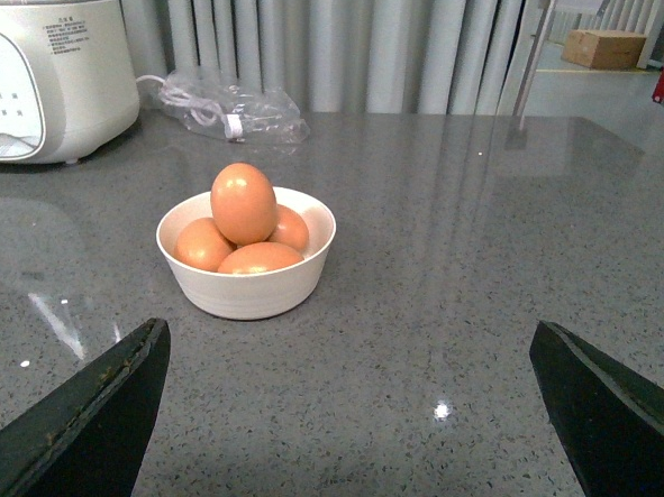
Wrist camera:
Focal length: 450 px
Relative to where the hand is now, is the egg at pixel (243, 200) left or right? Return JSON.
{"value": "left"}
What is the projected distance from the fingertips to the egg at pixel (243, 200) along the approach direction (centimeters)? Return JSON.
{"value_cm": 17.5}
whats the distance to the white bowl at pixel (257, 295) from the gripper fingers
(in centimeters) Return JSON.
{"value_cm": 17.0}
